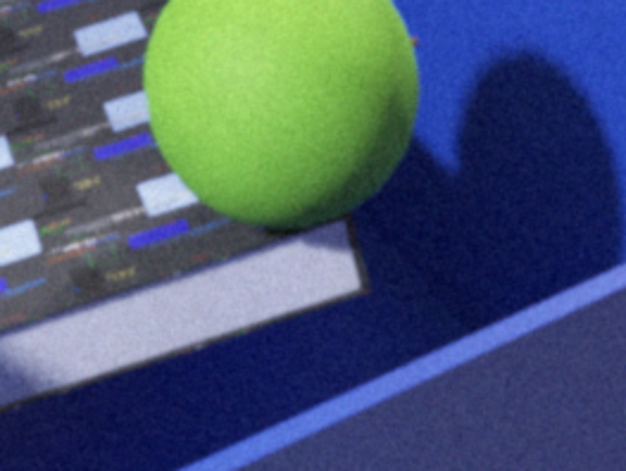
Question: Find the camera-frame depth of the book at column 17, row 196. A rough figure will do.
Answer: 68 centimetres

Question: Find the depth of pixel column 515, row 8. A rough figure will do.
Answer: 71 centimetres

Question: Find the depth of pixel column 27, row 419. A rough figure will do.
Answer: 77 centimetres

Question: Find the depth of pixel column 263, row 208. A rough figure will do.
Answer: 61 centimetres

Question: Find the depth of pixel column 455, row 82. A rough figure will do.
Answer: 76 centimetres

